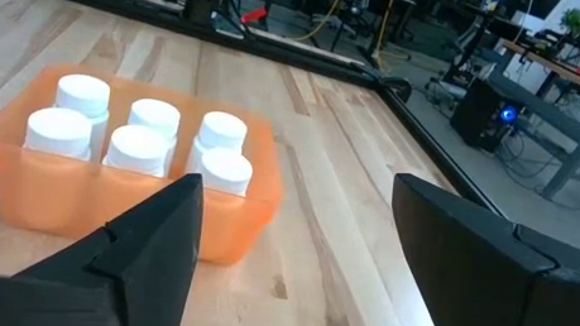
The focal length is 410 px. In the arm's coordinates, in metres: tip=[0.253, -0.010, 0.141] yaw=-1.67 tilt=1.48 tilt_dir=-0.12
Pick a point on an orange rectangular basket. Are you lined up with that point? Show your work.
Orange rectangular basket: pixel (57, 197)
Going straight down, the gripper lands: below the picture
Gap right in the picture ≈ -0.107 m
Gap up in the picture ≈ 0.111 m
Picture right, in the arm's axes = (cos(yaw), sin(yaw)) = (cos(-1.67), sin(-1.67)) = (-0.099, -0.995)
Picture up, in the arm's axes = (-sin(yaw), cos(yaw)) = (0.995, -0.099)
Move = gap right × picture right + gap up × picture up = -0.107 × (-0.099, -0.995) + 0.111 × (0.995, -0.099) = (0.121, 0.095) m
Goal = tip + move = (0.253, -0.010) + (0.121, 0.095) = (0.374, 0.085) m
Length of the move = √(0.121² + 0.095²) = 0.154 m
Lined up (within 0.02 m)? 0.154 ≥ 0.02, so no
